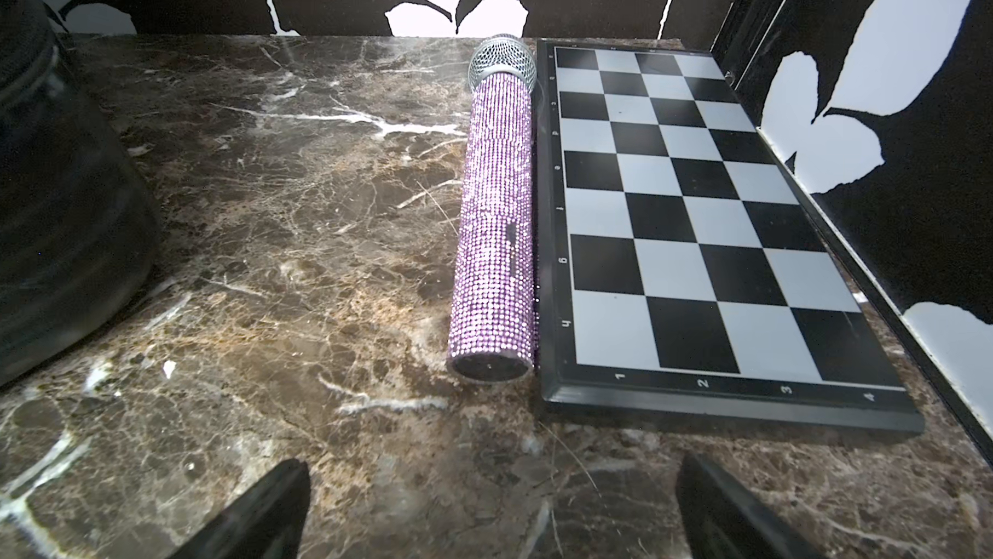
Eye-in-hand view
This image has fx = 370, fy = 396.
| estimated depth of the purple glitter microphone @ x=490, y=323 | 15 cm |
